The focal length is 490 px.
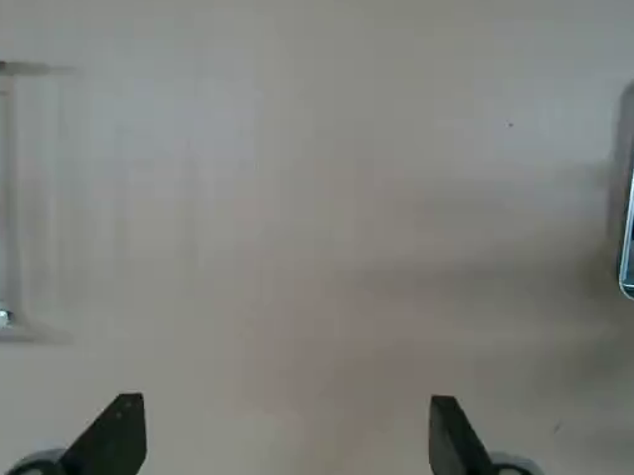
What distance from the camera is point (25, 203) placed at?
1.889 ft

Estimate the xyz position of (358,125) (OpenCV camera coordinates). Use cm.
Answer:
(4.8, -13.0, 56.7)

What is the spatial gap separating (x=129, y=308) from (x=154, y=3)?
1.173 feet

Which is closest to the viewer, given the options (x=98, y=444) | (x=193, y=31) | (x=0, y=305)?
(x=98, y=444)

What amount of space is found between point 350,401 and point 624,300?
0.366 m

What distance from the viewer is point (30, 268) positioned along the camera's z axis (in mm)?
588

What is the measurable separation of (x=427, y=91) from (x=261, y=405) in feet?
1.424

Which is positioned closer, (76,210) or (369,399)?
(76,210)

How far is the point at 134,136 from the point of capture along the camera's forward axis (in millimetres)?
566

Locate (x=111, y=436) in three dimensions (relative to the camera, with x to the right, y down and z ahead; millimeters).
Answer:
(-50, 49, 118)

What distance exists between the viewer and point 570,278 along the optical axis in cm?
59.5

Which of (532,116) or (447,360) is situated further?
(447,360)

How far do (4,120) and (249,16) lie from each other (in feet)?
1.014

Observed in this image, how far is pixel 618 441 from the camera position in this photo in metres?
0.627

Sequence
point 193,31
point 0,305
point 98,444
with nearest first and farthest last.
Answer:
1. point 98,444
2. point 193,31
3. point 0,305

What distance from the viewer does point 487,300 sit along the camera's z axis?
0.598m

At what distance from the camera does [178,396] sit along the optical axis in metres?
0.613

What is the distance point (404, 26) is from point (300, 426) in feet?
1.647

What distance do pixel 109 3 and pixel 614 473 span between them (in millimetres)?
856

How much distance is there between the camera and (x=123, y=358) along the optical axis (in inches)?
23.84

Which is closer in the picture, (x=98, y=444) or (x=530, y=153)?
(x=98, y=444)

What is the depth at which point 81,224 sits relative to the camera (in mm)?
580

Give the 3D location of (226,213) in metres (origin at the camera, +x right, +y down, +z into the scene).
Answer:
(-0.107, -0.029, 0.580)
